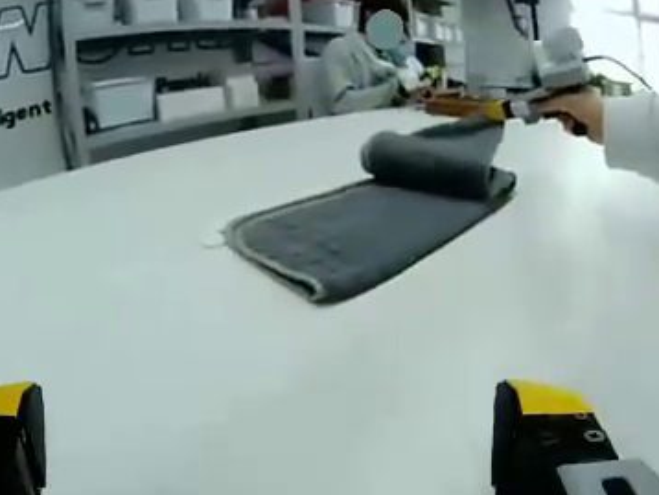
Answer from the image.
(1) How much larger is the depth of the point at [54, 4] than that of the point at [218, 203]?
Solution: about 109.9 cm
(2) How much larger is the depth of the point at [120, 300] than that of the point at [231, 444]?
Solution: about 11.0 cm
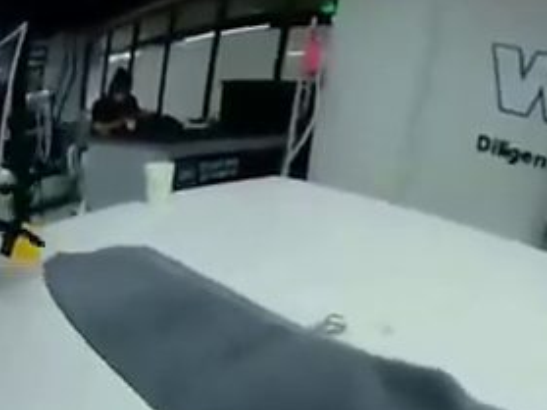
(3) How much larger is the depth of the point at [332, 28] than that of the point at [73, 312]?
Solution: about 238.9 cm
(4) How much larger is the depth of the point at [277, 20] than that of the point at [355, 155]?
Solution: about 103.3 cm
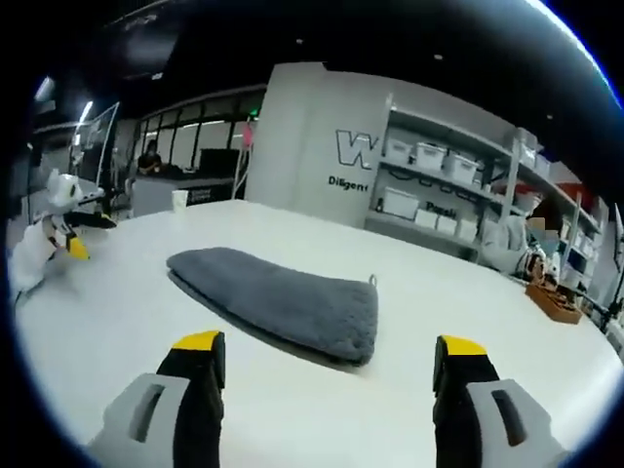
(5) How much larger is the depth of the point at [200, 145] than that of the point at [327, 209]?
Solution: about 66.3 cm
